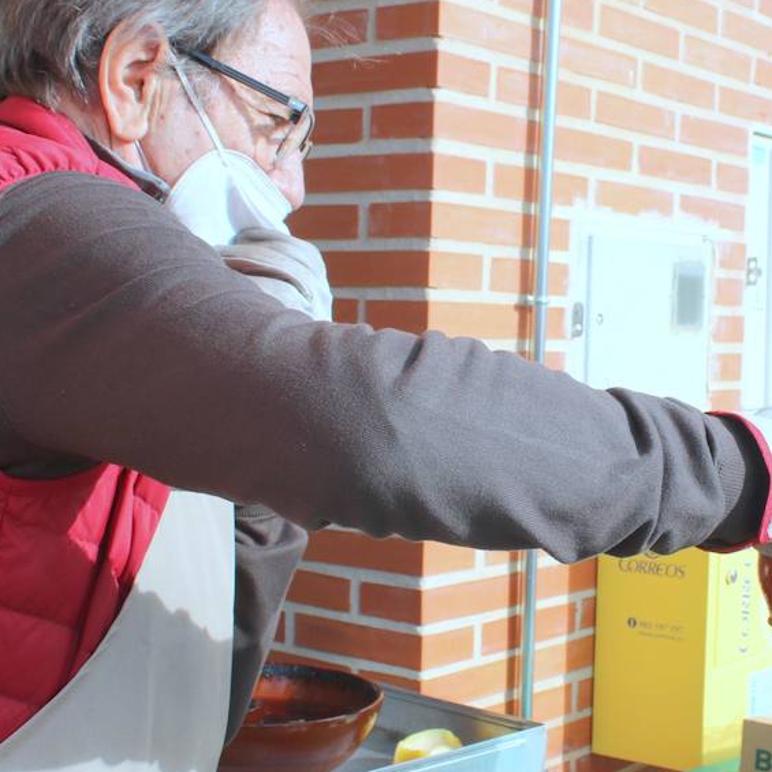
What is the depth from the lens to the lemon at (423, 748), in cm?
225.2
